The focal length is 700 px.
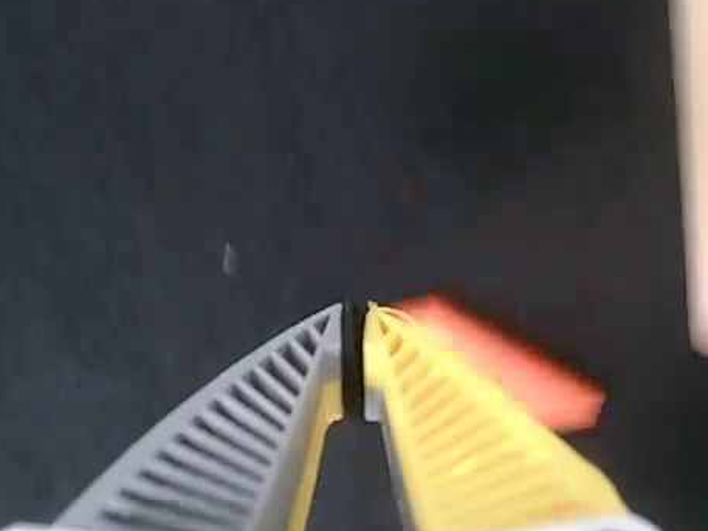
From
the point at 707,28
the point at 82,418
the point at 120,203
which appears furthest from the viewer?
the point at 82,418

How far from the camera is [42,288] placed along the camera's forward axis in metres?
0.184

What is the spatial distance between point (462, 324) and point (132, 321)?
8.4cm

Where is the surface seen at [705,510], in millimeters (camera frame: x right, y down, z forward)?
(95, 66, 192)

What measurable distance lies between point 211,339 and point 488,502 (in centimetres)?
11.1

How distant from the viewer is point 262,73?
0.160 metres

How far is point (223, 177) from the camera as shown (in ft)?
0.556

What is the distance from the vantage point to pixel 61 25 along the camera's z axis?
16.2cm

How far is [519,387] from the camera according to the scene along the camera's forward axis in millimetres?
183

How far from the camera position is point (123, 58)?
0.163 m

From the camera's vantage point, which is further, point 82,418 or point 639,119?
point 82,418

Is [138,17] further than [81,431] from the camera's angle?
No

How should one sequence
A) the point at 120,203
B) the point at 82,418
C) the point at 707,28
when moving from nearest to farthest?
the point at 707,28 → the point at 120,203 → the point at 82,418

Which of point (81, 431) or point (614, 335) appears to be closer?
point (614, 335)

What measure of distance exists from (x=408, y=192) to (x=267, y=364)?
0.214 feet

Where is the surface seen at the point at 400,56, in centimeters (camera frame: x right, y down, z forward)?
(1.0, -4.7, 15.6)

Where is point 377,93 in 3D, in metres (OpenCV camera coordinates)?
(0.005, -0.039, 0.160)

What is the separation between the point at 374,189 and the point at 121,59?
0.215 ft

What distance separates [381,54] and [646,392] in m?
0.108

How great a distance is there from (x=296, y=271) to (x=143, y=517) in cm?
9.7

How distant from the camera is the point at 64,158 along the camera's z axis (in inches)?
6.77

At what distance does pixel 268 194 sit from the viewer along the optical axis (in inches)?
6.68

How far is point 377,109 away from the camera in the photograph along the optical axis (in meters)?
0.161
